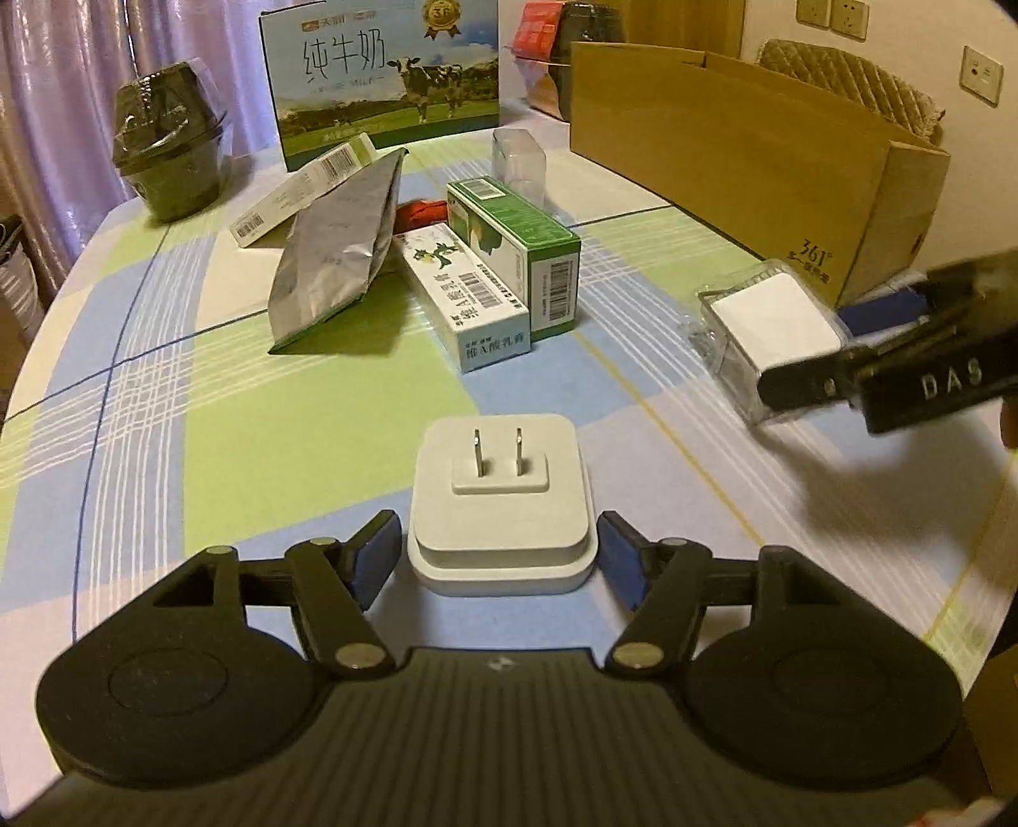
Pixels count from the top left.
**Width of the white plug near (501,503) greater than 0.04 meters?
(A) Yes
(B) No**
A

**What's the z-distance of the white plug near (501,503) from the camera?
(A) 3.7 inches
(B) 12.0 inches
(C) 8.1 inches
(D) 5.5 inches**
D

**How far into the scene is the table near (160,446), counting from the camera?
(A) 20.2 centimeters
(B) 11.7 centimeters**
A

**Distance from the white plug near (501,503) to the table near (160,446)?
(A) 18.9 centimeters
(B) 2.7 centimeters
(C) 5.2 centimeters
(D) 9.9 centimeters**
A

